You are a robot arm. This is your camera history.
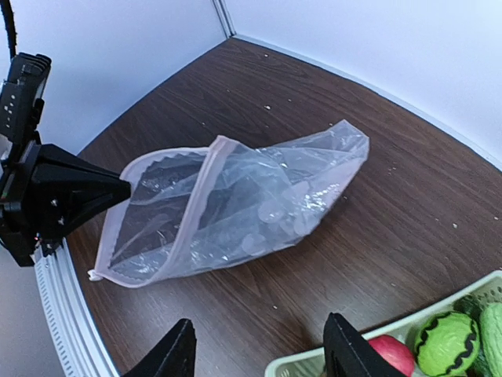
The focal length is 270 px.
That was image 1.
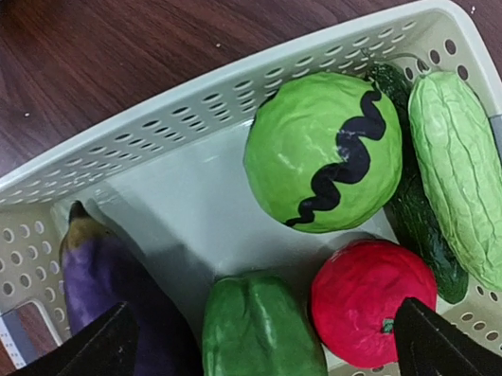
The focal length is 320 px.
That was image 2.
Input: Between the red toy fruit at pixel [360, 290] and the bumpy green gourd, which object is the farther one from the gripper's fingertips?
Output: the bumpy green gourd
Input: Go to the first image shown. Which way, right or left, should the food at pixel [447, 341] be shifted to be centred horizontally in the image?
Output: left
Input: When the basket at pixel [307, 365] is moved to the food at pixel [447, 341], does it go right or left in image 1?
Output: right
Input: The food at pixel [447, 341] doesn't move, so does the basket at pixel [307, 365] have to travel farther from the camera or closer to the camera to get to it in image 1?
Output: closer
